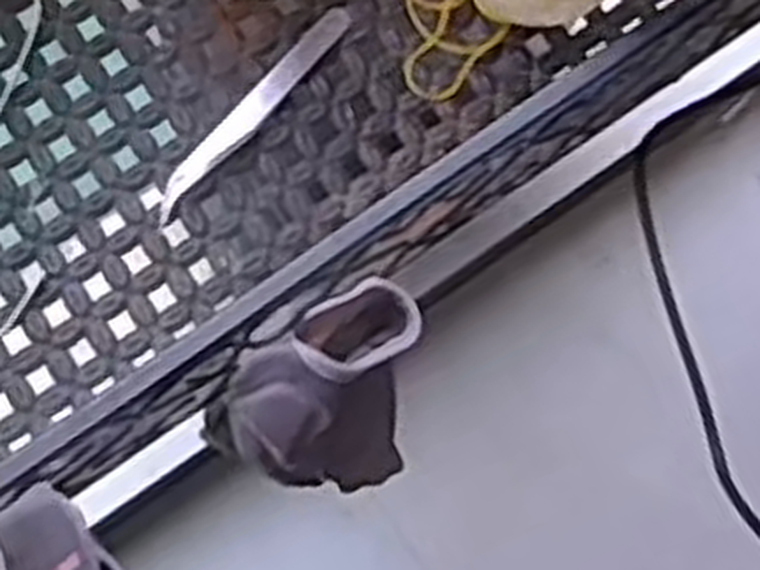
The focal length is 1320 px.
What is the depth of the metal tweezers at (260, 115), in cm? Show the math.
Edge pixels: (348, 13), (155, 215)
Actual size parallel to the image plane ≈ 11.3 cm
Size in pixels = √((348 − 155)² + (215 − 13)²) = 279 px
Depth = focal length × actual size ÷ size in pixels = 1320 × 11.3 ÷ 279 = 53.5 cm
